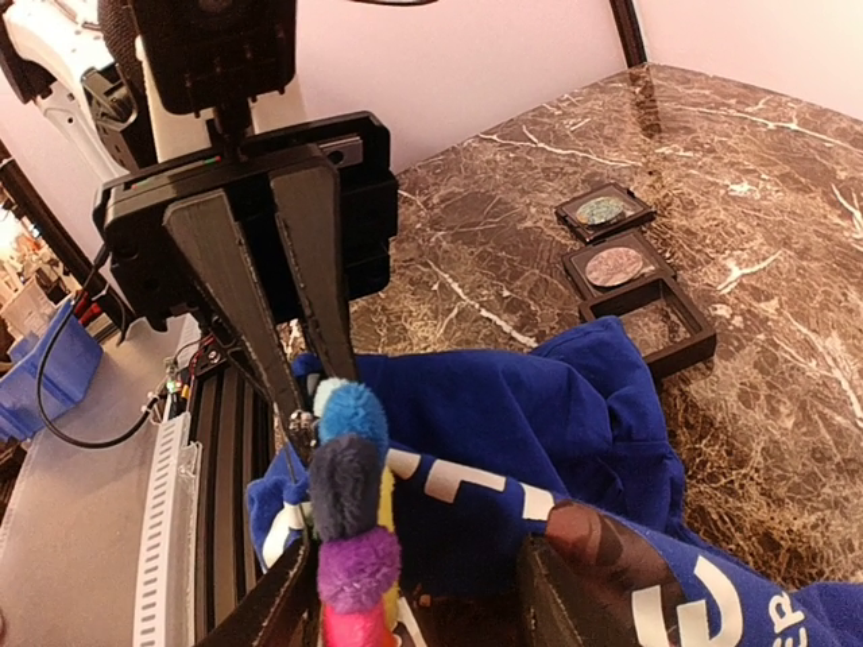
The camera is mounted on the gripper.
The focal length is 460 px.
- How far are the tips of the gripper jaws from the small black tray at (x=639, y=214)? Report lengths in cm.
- Distance is 35 cm.
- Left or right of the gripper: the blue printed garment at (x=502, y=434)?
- For the blue printed garment at (x=502, y=434), it's right.
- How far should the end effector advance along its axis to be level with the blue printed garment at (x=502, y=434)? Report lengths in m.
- Something like 0.06 m.
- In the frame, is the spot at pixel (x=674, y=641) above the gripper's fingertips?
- No.
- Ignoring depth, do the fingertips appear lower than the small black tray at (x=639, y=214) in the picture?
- Yes.
